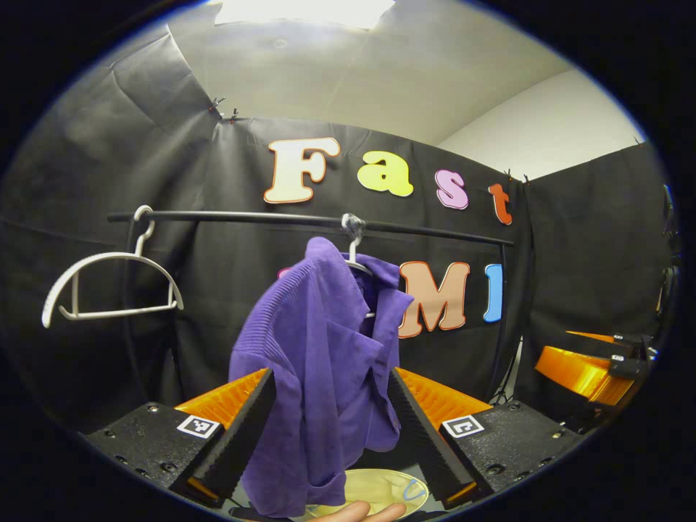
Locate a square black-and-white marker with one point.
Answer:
(199,425)

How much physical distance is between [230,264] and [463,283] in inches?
32.01

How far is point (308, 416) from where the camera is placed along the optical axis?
0.633 feet

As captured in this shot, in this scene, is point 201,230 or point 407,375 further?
point 201,230

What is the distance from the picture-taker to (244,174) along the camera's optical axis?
2.347 feet

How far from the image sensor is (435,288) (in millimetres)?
768

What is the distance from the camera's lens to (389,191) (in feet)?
2.665

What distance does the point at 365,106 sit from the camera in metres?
1.586

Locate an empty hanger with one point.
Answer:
(108, 283)

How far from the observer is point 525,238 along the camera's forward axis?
0.971 metres

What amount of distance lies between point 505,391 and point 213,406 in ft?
4.979

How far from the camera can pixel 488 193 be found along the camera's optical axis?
0.957 m

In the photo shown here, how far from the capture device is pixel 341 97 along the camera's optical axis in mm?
1476

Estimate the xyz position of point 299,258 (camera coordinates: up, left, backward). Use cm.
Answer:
(0.9, 15.3, -71.3)

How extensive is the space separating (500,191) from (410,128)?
4.373 feet

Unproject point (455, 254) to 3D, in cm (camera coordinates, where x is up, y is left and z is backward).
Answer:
(2.7, -41.2, -81.9)

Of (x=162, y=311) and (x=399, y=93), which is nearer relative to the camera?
(x=162, y=311)

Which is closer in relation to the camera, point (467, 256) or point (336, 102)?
point (467, 256)

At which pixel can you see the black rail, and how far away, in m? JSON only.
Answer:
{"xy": [305, 220], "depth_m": 0.348}

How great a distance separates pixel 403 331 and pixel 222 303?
0.581 metres
